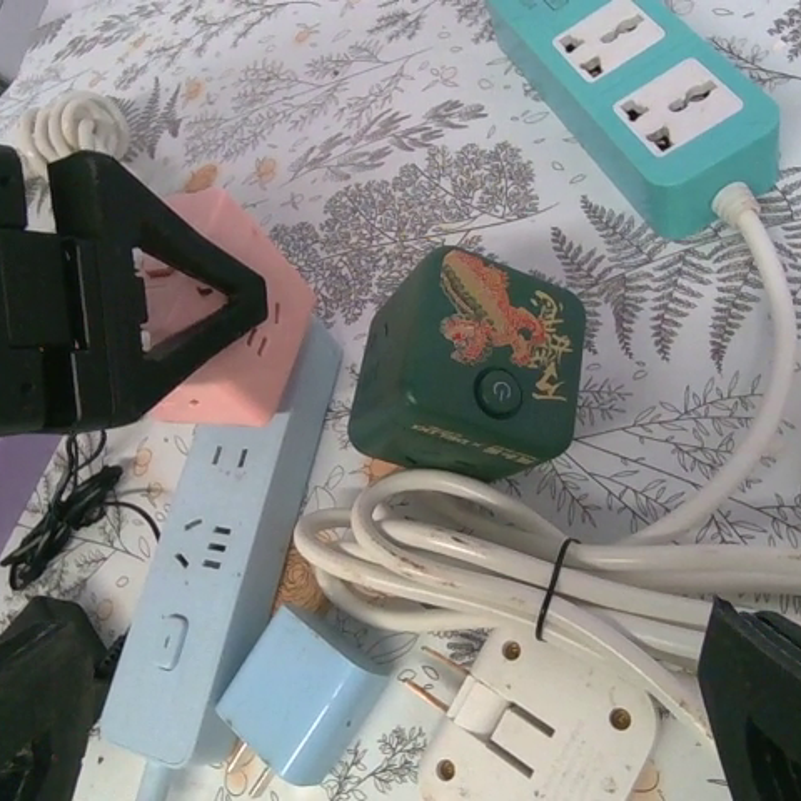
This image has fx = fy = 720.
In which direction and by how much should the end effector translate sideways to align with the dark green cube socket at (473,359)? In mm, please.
From here, 17 mm right.
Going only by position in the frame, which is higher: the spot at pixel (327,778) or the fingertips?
In the frame, the fingertips appear higher than the spot at pixel (327,778).
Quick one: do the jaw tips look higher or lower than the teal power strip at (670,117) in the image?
In the image, the jaw tips appear lower than the teal power strip at (670,117).
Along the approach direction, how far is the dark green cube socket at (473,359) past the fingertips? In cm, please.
Approximately 12.1 cm.
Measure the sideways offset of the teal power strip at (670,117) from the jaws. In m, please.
0.091 m right to line up with the teal power strip at (670,117).
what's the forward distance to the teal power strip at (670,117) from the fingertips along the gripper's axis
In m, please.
That'd be 0.206 m.
